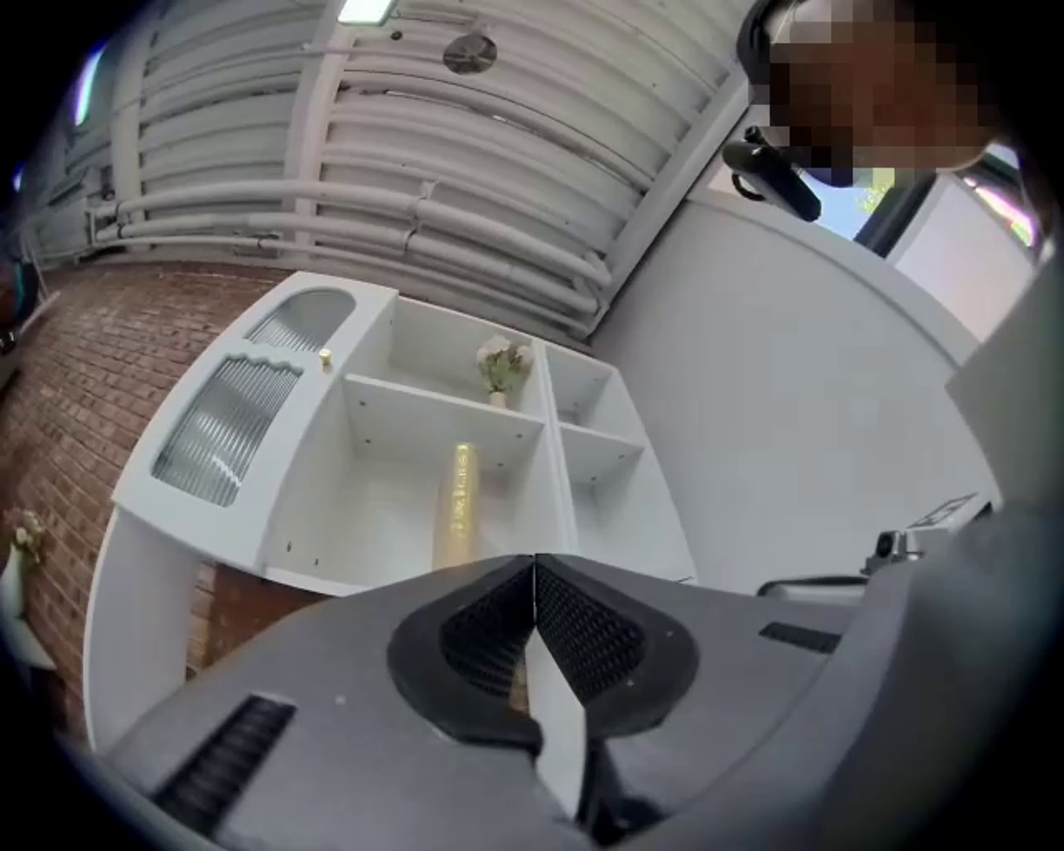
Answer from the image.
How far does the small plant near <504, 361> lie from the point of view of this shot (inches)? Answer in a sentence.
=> From the lens, the small plant near <504, 361> is about 25.2 in away.
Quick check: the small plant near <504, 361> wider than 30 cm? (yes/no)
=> No
